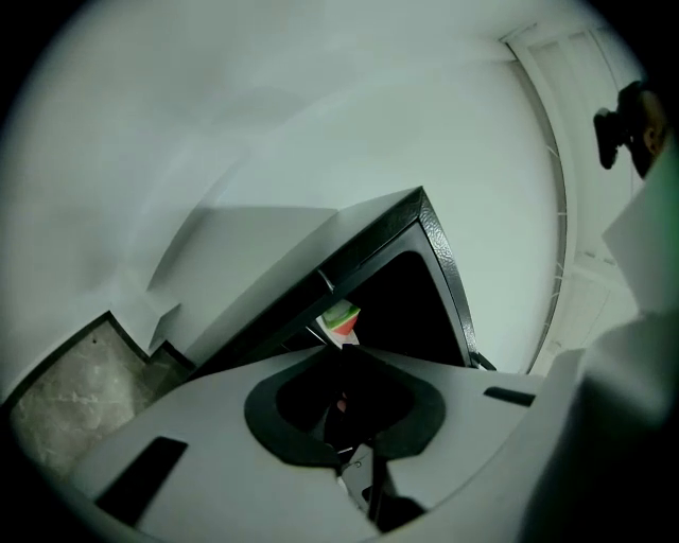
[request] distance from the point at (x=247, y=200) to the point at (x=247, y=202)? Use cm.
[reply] approximately 0.3 centimeters
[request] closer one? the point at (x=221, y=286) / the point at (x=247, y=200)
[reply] the point at (x=247, y=200)
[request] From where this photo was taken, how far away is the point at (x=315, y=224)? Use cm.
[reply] approximately 41.8 centimeters
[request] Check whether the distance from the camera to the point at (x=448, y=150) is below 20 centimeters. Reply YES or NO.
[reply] NO
